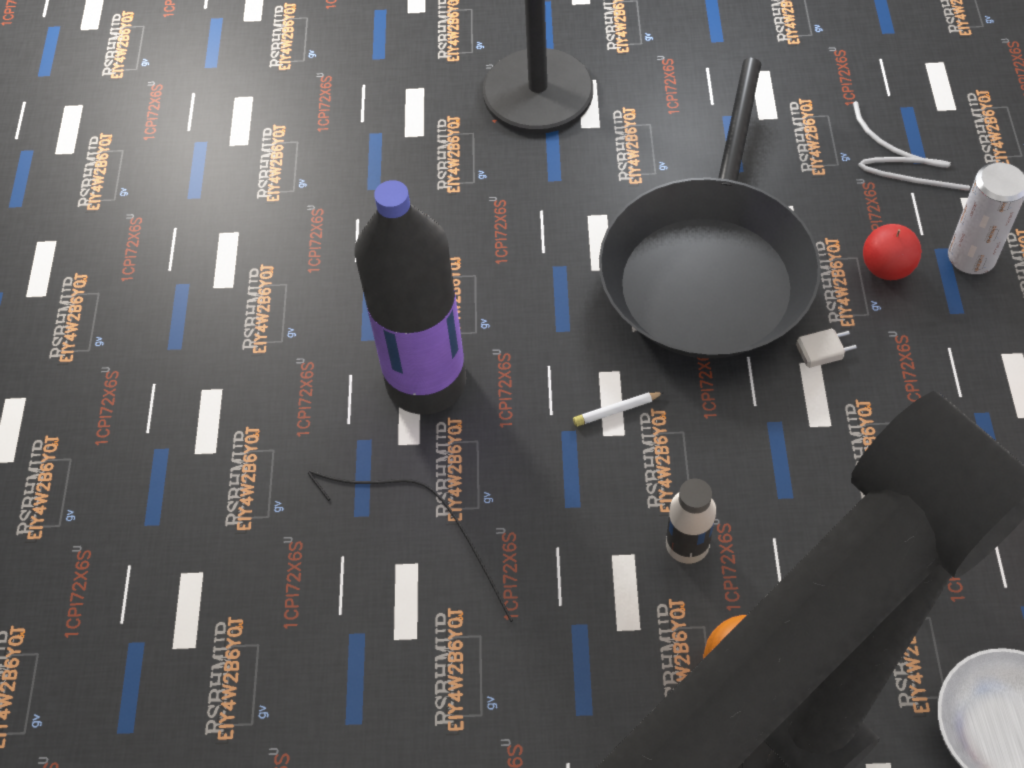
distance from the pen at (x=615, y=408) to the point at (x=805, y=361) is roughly 0.21 m
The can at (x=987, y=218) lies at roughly 1.40 m from the camera.
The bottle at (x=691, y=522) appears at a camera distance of 1.25 m.
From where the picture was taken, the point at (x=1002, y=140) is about 1.59 m away.
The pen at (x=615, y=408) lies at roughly 1.40 m from the camera.
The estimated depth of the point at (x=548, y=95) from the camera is 1.64 m.
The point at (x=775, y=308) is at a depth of 1.47 m.
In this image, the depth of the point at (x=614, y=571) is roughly 1.32 m.
